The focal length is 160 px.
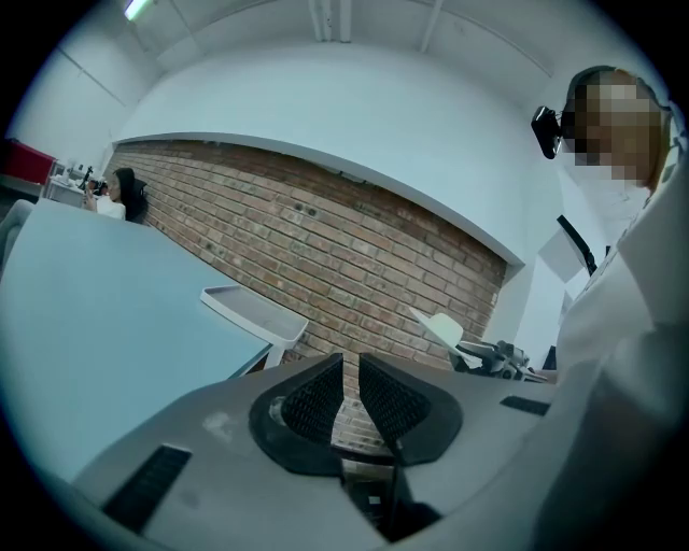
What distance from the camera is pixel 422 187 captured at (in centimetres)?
57.2

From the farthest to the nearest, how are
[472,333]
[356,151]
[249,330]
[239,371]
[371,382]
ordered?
[472,333], [356,151], [249,330], [239,371], [371,382]

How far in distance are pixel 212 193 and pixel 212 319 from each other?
81.3cm

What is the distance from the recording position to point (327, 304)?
699 mm

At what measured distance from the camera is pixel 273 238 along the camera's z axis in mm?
707

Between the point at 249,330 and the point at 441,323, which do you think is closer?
the point at 441,323

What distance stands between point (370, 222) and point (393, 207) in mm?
134

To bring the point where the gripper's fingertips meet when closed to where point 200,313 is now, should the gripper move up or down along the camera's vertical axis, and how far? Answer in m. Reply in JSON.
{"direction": "down", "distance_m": 0.044}

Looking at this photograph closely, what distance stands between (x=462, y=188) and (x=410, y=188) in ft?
0.82

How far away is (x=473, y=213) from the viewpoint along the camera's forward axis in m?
0.57

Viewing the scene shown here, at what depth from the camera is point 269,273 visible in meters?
0.70

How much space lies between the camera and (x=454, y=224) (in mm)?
650

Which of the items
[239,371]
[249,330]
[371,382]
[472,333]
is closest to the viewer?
[371,382]

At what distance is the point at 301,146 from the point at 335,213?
1.100 ft

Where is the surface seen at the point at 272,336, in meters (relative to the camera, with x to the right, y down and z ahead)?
(-0.187, 0.156, 0.377)

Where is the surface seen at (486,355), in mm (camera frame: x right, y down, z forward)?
(251, 146, 222)

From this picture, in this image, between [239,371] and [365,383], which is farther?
[239,371]

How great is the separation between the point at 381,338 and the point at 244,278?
69.6 centimetres

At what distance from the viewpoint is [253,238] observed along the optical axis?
70.6 cm

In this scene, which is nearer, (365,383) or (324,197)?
(365,383)

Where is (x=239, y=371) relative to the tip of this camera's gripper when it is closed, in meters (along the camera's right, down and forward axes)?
(-0.206, 0.126, 0.132)

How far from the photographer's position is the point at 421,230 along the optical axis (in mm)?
708

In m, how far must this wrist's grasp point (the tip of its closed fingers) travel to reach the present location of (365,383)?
0.02

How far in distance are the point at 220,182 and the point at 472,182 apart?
4.283 ft

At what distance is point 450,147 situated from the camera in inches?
22.67

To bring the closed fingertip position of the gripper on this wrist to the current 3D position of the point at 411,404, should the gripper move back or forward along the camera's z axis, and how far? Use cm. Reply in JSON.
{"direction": "back", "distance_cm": 5.2}

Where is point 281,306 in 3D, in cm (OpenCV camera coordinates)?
(-29.2, 14.0, 69.2)
